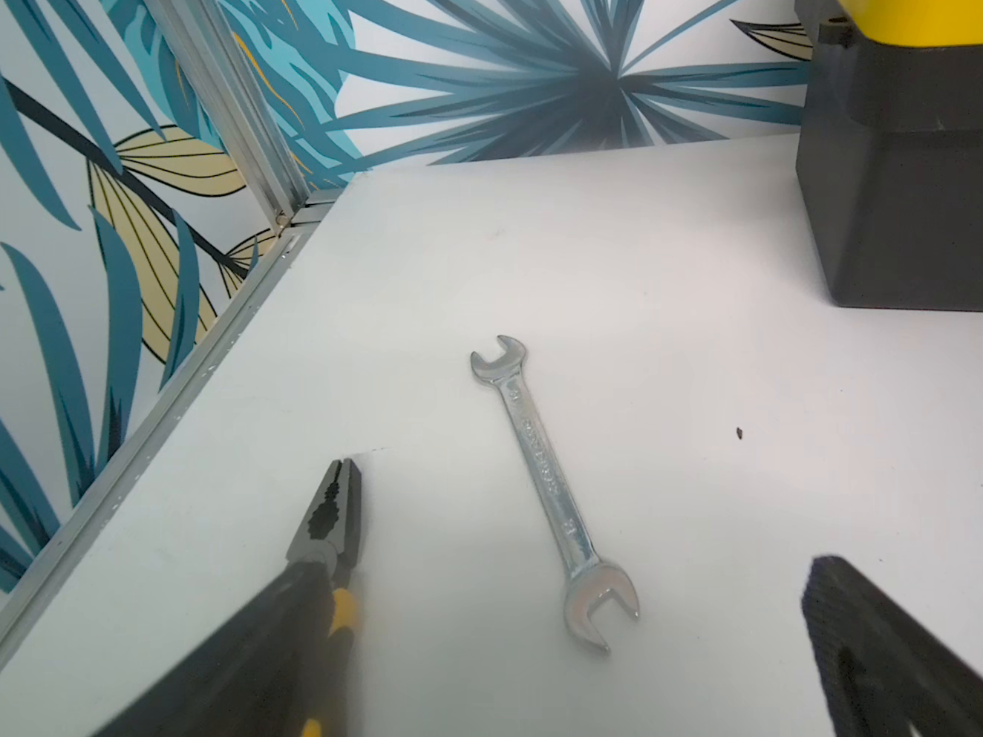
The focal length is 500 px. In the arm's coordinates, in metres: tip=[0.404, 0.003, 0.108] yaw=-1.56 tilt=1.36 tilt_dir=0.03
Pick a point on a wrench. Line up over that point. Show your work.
Wrench: pixel (598, 577)
Where the gripper would land: (592, 722)
Offset right in the image: about 0.004 m
Offset up in the image: about 0.039 m
Image right, in the arm's axes = (cos(yaw), sin(yaw)) = (cos(-1.56), sin(-1.56)) = (0.011, -1.000)
Image up, in the arm's axes = (-sin(yaw), cos(yaw)) = (1.000, 0.011)
Move = offset right * image right + offset up * image up = 0.004 * (0.011, -1.000) + 0.039 * (1.000, 0.011) = (0.039, -0.004) m
New position = tip + move = (0.404, 0.003) + (0.039, -0.004) = (0.443, -0.001) m
Distance to move = sqrt(0.039^2 + (-0.004)^2) = 0.039 m
Lined up already (within 0.02 m)? 0.039 >= 0.02, so no
